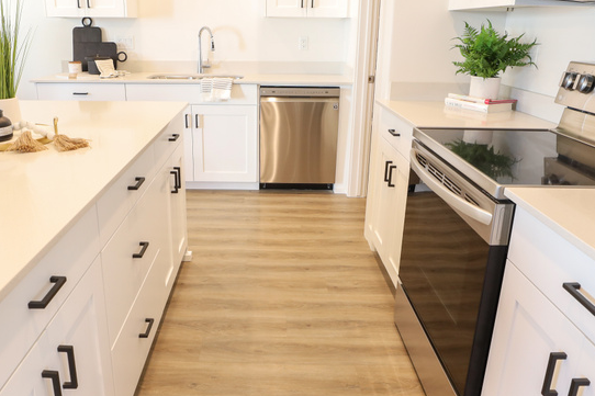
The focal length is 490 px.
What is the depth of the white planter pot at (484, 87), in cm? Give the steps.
Endpoints: (469, 87), (499, 87)
Actual span ~ 14.3 cm
Span in the image = 499 - 469 = 30 px
Distance = focal length * actual span / span in the image = 490 * 14.3 / 30 = 233.6 cm
